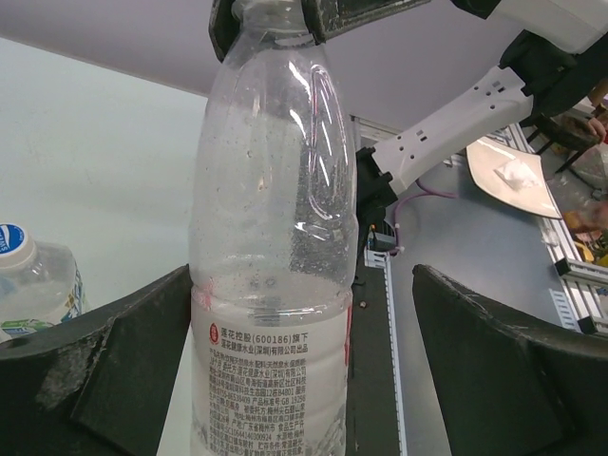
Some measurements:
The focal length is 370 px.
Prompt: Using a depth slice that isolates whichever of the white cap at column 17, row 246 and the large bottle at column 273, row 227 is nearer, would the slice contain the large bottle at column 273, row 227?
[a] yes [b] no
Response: [a] yes

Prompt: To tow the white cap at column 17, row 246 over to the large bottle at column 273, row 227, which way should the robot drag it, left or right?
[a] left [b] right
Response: [b] right

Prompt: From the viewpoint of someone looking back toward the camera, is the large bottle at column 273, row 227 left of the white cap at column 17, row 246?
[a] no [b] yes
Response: [b] yes

